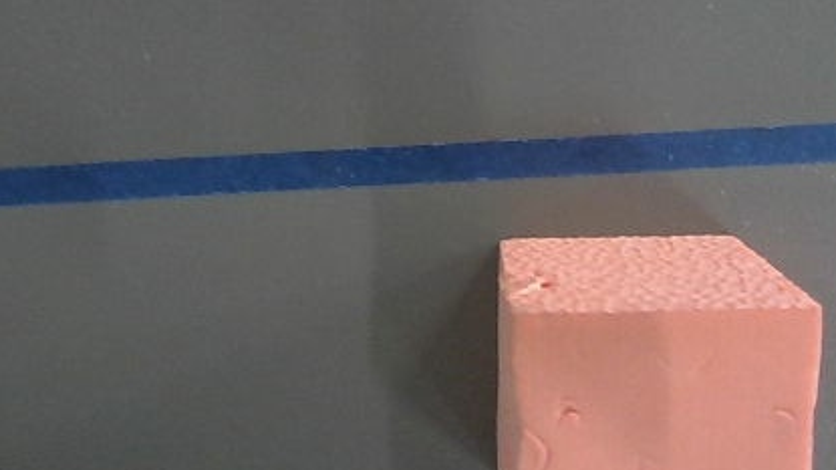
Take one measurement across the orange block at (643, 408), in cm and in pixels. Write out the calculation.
Physical size: about 5.9 cm
Opposite edges: (500, 408), (812, 408)
Apparent size = 812 - 500 = 312 px
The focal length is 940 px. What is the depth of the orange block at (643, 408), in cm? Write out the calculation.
Distance from the camera = focal length * physical size / apparent size = 940 * 5.9 / 312 = 17.8 cm
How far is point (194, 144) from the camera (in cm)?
23.2
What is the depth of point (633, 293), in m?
0.187
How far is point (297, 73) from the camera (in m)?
0.232
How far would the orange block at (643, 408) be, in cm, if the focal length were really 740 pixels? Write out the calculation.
Distance from the camera = focal length * physical size / apparent size = 740 * 5.9 / 312 = 14.0 cm
